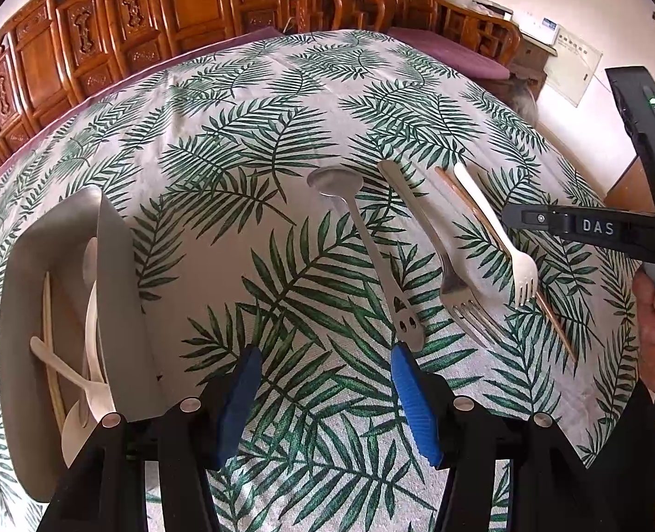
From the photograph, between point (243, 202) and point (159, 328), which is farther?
point (243, 202)

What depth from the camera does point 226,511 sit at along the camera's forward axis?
10.6cm

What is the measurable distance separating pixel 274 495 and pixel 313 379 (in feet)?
0.24

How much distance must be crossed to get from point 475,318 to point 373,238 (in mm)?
91

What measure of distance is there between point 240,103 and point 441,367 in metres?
0.34

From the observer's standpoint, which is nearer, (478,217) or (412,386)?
(412,386)

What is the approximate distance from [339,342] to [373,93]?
31.4 cm

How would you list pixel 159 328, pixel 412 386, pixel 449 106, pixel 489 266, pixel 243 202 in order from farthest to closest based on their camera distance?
pixel 449 106
pixel 243 202
pixel 489 266
pixel 159 328
pixel 412 386

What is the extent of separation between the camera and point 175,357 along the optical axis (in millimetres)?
152

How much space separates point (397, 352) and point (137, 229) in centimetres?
22.0

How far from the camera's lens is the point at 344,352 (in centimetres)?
15.9

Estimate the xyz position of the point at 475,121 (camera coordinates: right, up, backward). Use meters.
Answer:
(0.197, 0.195, -0.307)

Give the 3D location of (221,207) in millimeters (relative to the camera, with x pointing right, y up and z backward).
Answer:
(-83, 47, -211)

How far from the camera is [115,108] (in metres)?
0.33

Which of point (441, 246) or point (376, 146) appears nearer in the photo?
point (441, 246)

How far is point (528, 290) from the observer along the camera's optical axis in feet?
0.58

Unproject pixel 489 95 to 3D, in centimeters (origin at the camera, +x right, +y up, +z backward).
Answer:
(28.1, 30.2, -37.1)

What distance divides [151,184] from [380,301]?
231mm

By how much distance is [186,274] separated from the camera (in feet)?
0.59

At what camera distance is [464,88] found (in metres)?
0.37

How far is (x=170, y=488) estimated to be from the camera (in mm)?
42

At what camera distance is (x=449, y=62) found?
0.71m

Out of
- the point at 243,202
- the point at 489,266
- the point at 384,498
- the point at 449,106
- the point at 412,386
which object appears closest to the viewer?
the point at 412,386
